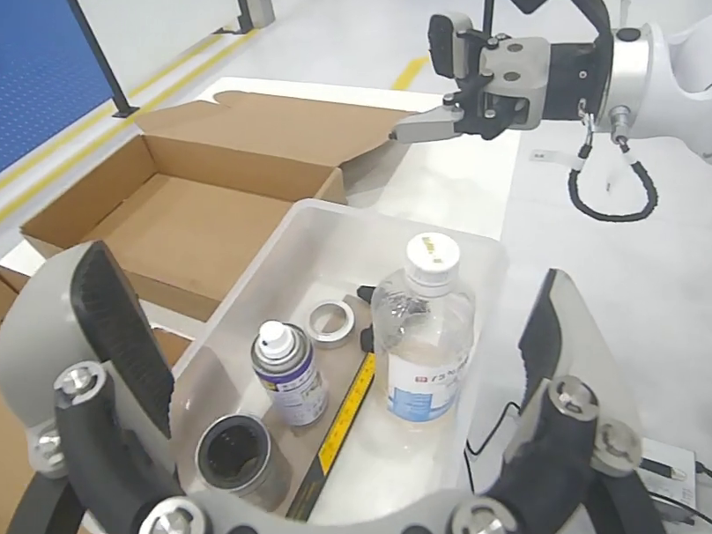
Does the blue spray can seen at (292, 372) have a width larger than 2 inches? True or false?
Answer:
false
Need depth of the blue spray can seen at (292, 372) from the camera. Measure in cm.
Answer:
28.6 centimetres
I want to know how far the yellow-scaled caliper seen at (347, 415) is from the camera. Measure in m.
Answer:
0.344 metres
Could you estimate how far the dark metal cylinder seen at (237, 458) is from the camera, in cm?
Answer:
28.3 centimetres
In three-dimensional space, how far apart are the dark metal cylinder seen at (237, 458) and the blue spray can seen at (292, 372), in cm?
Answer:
6.9 centimetres
